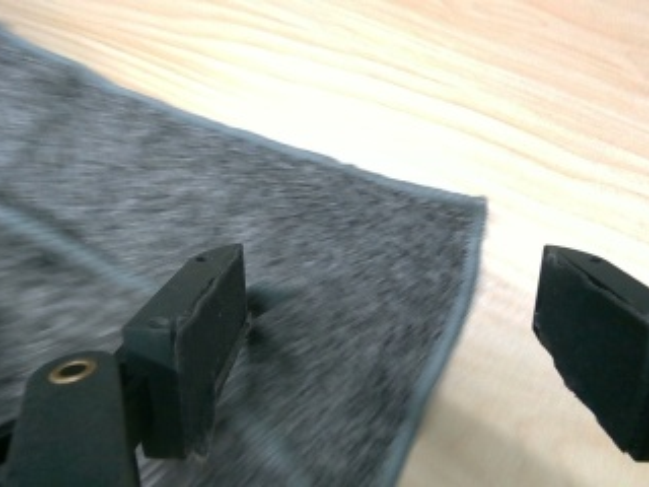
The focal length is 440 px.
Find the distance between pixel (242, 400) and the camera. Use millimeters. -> 152 millimeters.
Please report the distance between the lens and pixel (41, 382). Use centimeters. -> 6.3 centimeters.
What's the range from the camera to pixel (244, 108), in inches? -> 8.1 inches.
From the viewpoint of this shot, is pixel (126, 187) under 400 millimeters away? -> Yes.
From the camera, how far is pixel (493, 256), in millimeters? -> 161 millimeters.
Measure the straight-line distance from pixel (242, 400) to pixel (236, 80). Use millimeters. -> 145 millimeters.
